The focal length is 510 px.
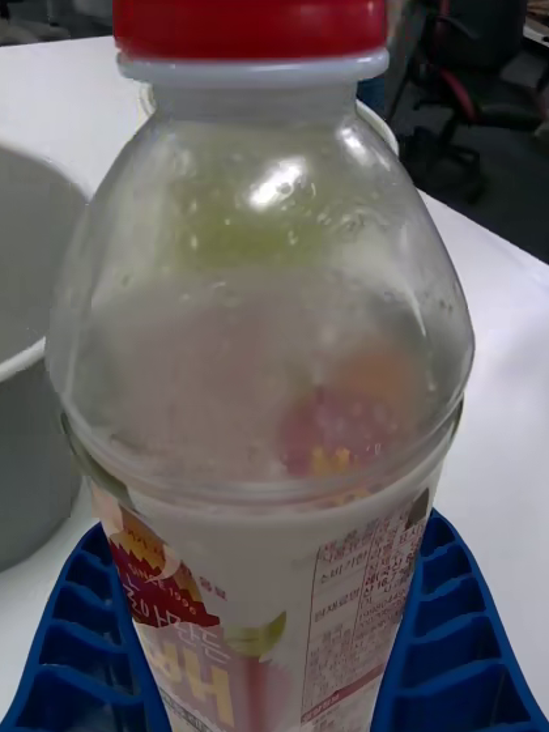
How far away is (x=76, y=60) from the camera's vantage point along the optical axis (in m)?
0.90

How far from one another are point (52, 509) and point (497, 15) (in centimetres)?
300.1

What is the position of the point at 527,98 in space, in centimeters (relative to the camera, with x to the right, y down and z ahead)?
(126.6, -134.0, 250.6)

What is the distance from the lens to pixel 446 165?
308.0 cm

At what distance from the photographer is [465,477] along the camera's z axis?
49.6 cm

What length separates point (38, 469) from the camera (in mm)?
283

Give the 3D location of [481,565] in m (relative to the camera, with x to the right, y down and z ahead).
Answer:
(0.176, 0.170, 0.438)

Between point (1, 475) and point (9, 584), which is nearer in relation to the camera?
point (1, 475)

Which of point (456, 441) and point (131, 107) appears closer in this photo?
point (456, 441)

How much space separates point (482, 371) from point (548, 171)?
337.1 cm

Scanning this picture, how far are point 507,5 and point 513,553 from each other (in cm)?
287.8

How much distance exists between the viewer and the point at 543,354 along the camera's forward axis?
65.0 centimetres

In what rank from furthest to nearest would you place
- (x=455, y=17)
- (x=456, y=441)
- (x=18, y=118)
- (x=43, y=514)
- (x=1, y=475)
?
(x=455, y=17), (x=18, y=118), (x=456, y=441), (x=43, y=514), (x=1, y=475)

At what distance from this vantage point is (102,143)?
0.73 metres

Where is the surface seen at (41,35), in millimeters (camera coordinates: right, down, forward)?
(-1108, -1569, 2383)

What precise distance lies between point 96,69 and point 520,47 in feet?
8.41

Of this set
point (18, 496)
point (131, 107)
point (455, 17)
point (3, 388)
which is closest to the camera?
point (3, 388)

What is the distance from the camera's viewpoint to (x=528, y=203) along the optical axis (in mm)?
2949

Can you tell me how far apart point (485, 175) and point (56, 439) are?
337.6cm

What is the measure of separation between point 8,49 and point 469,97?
2200 millimetres

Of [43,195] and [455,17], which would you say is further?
[455,17]

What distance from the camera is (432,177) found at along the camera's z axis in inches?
115.47

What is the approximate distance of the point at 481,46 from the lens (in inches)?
96.96
